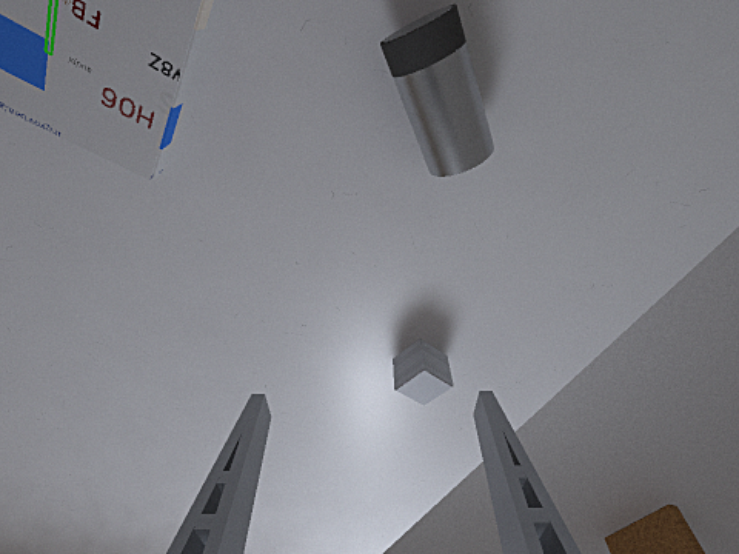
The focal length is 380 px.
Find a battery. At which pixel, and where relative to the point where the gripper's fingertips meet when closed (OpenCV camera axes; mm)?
(441, 91), offset (28, -115, 34)

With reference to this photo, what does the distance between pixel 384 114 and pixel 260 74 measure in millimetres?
61

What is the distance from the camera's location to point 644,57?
0.569 ft

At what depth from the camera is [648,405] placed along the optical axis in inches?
66.50

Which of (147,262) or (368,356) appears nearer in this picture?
(147,262)

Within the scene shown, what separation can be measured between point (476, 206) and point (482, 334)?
0.108 meters

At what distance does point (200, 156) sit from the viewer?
20.4 centimetres

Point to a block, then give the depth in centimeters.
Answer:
(422, 373), 26.3 centimeters

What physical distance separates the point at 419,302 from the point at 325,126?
0.131 meters

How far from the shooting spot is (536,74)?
178mm

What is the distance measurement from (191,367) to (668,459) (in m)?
2.572

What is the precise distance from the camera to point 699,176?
0.681 ft

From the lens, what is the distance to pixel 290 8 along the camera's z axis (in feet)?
0.540

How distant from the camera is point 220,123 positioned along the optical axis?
0.194 m

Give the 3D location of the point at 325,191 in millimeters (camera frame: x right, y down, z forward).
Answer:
(-25, -48, 215)

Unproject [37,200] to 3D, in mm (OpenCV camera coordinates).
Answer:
(-187, -43, 220)

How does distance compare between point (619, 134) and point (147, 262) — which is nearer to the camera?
point (619, 134)

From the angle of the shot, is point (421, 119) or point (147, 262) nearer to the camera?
point (421, 119)

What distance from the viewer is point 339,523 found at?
49.1cm
